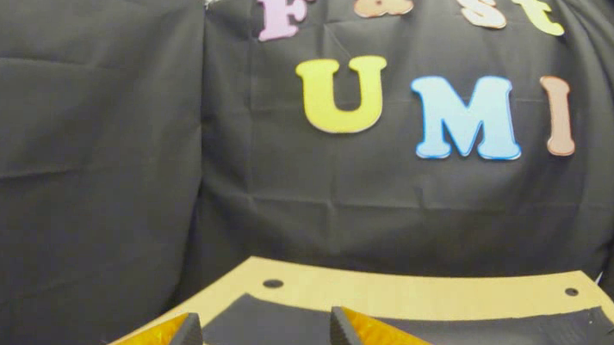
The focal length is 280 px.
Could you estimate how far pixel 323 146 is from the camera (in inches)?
40.79

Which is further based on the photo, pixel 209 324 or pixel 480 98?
pixel 480 98

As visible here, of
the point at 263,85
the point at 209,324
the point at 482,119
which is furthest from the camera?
the point at 263,85

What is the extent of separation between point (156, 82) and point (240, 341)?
1.156m

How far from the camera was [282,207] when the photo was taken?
109.1cm

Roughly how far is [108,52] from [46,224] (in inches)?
30.49

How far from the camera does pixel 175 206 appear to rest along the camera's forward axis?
1.135m

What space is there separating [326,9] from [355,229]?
1065 millimetres

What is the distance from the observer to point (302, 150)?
107.0cm

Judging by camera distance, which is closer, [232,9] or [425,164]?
[425,164]

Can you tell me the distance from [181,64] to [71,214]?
0.939 meters

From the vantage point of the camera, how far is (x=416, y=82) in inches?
35.57

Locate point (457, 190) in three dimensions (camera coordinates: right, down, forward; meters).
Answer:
(0.519, 0.062, 0.833)

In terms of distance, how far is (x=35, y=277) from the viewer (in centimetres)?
49.1

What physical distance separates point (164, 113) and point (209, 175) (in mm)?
410

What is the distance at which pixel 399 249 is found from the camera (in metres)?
0.901

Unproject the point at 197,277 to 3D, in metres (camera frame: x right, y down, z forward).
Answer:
(-0.565, 0.639, 1.269)

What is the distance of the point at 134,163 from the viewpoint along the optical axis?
92.7 cm

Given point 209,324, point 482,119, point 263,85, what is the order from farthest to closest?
1. point 263,85
2. point 482,119
3. point 209,324

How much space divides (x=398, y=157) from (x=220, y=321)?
78.6 cm

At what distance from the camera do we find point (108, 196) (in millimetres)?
806

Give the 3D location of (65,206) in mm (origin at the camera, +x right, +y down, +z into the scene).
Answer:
(-795, 121, 642)

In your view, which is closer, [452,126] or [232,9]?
[452,126]
